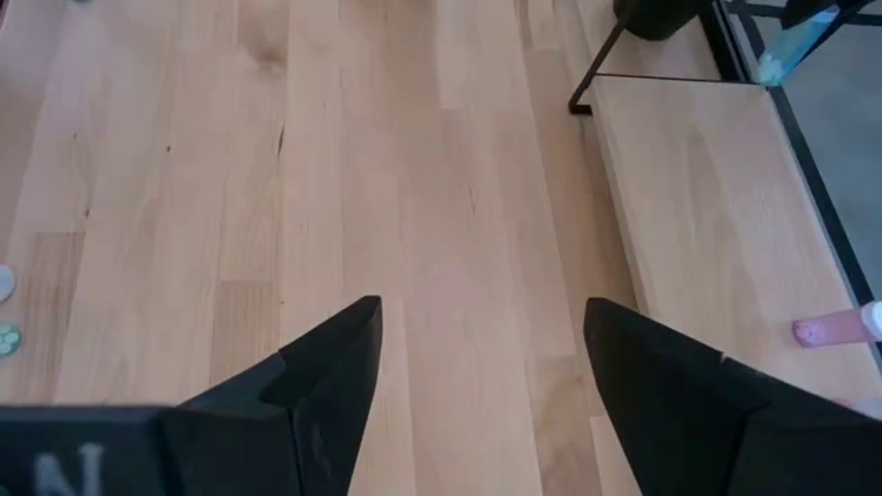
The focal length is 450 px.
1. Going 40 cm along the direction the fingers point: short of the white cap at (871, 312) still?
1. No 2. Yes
1
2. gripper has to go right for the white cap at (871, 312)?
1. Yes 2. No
1
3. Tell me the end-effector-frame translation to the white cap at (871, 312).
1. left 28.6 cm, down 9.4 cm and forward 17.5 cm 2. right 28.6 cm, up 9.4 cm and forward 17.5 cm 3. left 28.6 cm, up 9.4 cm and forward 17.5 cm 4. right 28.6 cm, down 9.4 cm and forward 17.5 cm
4
